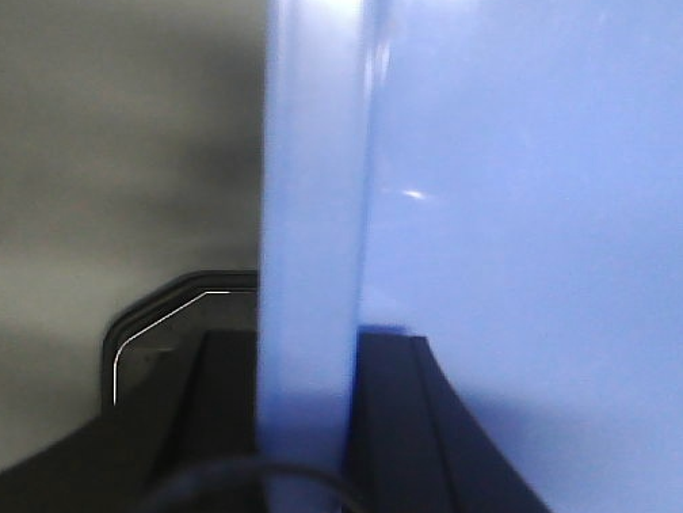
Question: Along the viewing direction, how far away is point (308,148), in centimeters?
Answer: Point (308,148) is at a depth of 7.7 cm.

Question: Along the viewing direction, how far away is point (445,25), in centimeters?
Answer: Point (445,25) is at a depth of 12.0 cm.

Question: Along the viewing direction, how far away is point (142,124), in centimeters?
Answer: Point (142,124) is at a depth of 89.6 cm.

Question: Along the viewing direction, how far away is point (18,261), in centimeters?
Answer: Point (18,261) is at a depth of 90.1 cm.

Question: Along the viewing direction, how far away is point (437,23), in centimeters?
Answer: Point (437,23) is at a depth of 11.9 cm.

